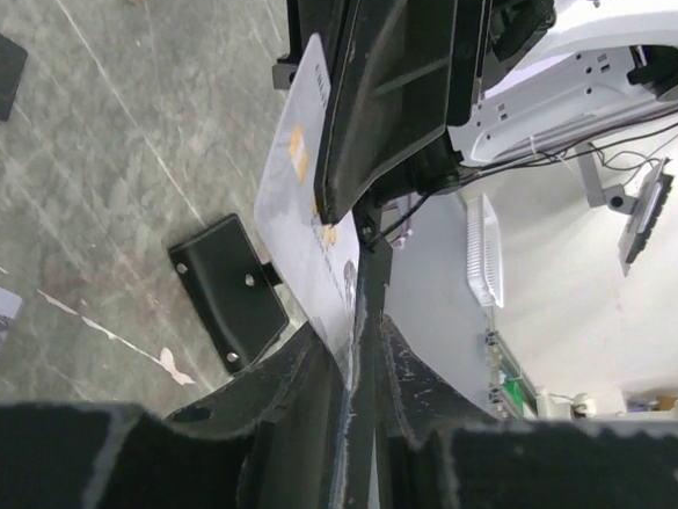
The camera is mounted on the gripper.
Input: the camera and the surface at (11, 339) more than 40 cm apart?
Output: no
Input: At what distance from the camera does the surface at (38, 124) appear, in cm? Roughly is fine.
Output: 31 cm, roughly.
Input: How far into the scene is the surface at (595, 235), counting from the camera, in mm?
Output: Around 1375 mm.
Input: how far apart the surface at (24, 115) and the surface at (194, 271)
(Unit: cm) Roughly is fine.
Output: Estimated: 14 cm.
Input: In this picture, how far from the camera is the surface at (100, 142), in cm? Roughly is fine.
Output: About 34 cm.
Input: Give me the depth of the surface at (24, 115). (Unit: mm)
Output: 301 mm, roughly.
